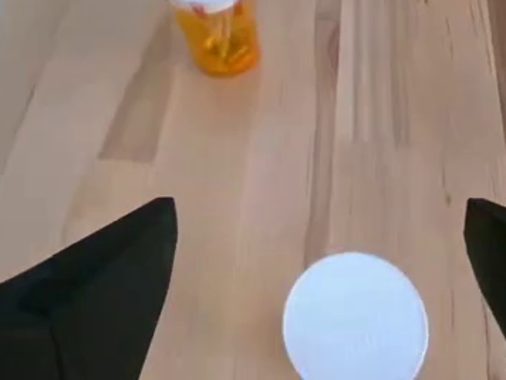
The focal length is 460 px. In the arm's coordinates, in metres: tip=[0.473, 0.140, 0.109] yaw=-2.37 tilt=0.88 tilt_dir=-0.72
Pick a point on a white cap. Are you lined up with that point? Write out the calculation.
White cap: pixel (356, 318)
Spot straight below the gripper: (332, 263)
Error right in the picture: about 0.007 m
Error up in the picture: about -0.017 m
Picture right, in the arm's axes = (cos(yaw), sin(yaw)) = (cos(-2.37), sin(-2.37)) = (-0.717, -0.697)
Picture up, in the arm's axes = (-sin(yaw), cos(yaw)) = (0.697, -0.717)
Move = error right * picture right + error up * picture up = 0.007 * (-0.717, -0.697) + (-0.017) * (0.697, -0.717) = (-0.017, 0.007) m
Target = tip + move = (0.473, 0.140) + (-0.017, 0.007) = (0.456, 0.147) m
Distance to move = sqrt((-0.017)^2 + 0.007^2) = 0.018 m
Lined up (within 0.02 m)? 0.018 < 0.02, so yes
